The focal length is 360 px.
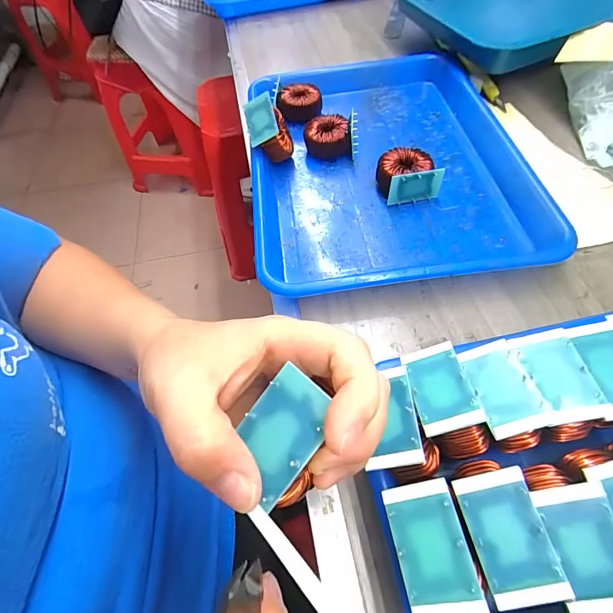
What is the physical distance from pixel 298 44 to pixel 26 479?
0.652 m

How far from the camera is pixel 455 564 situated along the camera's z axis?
151 mm

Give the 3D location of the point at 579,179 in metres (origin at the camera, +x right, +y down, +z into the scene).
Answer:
(0.272, -0.126, 0.360)

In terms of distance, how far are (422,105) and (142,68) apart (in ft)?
3.452

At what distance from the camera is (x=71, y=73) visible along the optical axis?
184.7 centimetres

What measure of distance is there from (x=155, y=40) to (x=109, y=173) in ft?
2.443

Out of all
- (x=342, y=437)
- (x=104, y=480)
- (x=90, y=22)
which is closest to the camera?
(x=342, y=437)

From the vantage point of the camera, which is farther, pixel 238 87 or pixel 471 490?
pixel 238 87

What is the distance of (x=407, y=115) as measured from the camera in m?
0.423

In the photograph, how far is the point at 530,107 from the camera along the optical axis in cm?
42.5

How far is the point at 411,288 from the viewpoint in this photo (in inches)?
11.58

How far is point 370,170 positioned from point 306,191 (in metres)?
0.072

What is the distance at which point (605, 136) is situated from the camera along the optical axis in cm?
35.1

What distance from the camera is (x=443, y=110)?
1.378 ft

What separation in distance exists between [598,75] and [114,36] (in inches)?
48.80

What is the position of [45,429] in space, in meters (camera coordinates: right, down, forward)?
(-0.131, 0.062, 0.182)

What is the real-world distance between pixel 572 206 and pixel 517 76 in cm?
16.9

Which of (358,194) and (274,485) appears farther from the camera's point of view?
(358,194)

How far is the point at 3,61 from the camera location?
1.917 meters

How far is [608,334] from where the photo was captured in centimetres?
19.7

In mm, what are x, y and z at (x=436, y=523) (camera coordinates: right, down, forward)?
(57, 96, 159)

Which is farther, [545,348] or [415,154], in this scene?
[415,154]

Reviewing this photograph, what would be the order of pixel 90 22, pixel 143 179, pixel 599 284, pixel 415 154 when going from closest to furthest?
pixel 599 284
pixel 415 154
pixel 90 22
pixel 143 179
